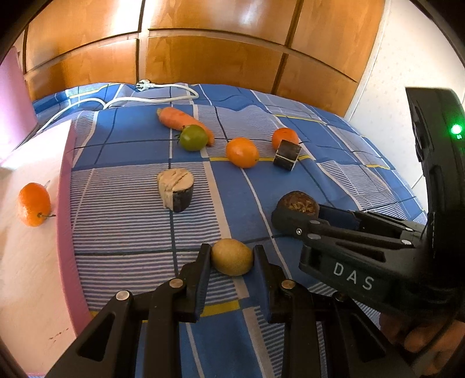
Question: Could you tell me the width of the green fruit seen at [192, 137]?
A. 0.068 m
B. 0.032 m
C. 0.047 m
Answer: B

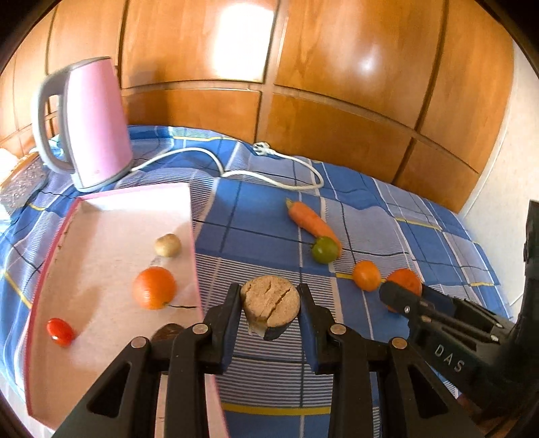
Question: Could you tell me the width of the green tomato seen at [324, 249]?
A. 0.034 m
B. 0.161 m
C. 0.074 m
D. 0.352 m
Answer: A

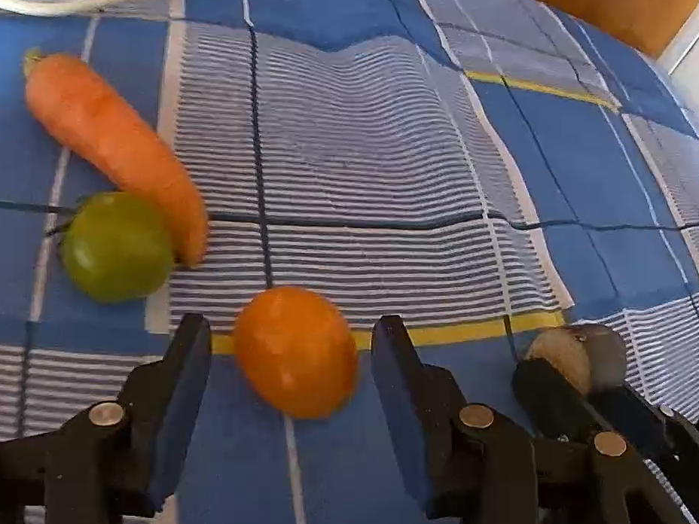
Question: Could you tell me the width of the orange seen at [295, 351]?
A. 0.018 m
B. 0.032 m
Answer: B

